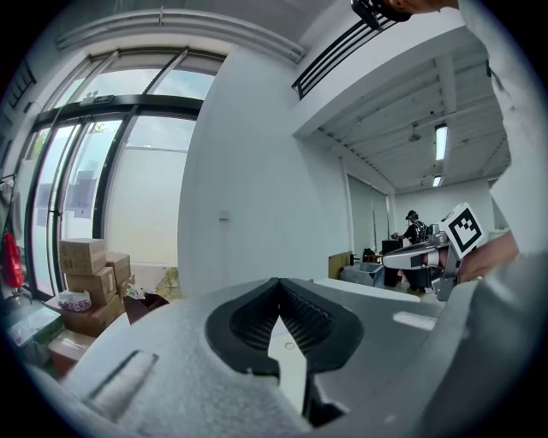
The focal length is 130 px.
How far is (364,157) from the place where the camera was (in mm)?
2444

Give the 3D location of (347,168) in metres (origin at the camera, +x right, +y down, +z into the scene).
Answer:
(1.445, -0.969, 2.355)

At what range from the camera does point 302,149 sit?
164.3 centimetres

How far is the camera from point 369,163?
2.656 metres

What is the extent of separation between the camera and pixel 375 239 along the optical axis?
10.206ft

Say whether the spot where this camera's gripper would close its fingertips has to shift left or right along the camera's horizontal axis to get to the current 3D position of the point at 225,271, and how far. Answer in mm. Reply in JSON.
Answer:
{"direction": "left", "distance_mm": 436}

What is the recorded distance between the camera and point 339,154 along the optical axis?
2126 mm

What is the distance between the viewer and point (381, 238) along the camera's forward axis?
3.424 metres

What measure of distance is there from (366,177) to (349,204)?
148.3cm

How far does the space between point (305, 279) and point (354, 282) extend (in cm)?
72.4

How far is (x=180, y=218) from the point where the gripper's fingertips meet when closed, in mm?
1063

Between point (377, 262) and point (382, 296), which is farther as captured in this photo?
point (377, 262)

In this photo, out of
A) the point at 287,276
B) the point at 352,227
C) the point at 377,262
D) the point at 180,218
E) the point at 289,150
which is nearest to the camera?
the point at 180,218

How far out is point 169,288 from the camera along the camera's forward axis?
957mm

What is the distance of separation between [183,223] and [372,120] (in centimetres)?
265.3

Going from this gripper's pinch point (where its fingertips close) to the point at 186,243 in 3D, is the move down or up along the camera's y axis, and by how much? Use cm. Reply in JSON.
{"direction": "down", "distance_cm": 16.2}

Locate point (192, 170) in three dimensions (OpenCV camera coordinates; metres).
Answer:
(-0.702, -0.376, 0.939)

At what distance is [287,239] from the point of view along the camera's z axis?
135.6cm

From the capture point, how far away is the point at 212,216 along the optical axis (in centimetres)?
100.7

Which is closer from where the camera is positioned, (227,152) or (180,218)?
(180,218)

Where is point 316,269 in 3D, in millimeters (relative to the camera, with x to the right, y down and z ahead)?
(511, 684, 1537)

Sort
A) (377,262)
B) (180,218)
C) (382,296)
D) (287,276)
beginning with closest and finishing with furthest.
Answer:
(382,296) < (180,218) < (287,276) < (377,262)

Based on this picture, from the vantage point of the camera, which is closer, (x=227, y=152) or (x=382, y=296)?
(x=382, y=296)

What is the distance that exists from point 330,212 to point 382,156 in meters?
2.087

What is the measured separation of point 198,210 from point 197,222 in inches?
3.82

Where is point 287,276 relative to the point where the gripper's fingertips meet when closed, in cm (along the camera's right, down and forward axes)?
(11.1, 60.4, 119.4)

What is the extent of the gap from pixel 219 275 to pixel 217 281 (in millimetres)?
55
